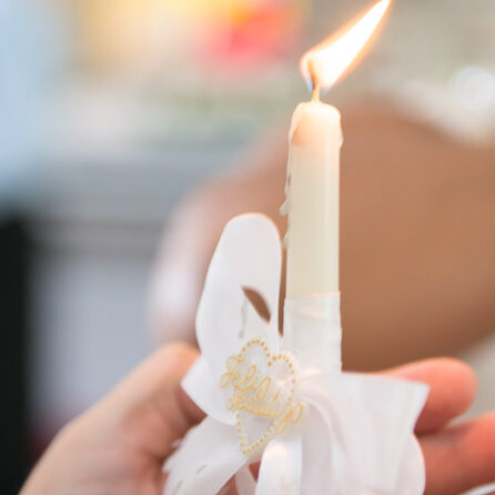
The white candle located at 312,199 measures fifteen millimetres across.
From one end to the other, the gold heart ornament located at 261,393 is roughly thirty-five millimetres.
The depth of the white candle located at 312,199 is three hundred eighty-one millimetres.
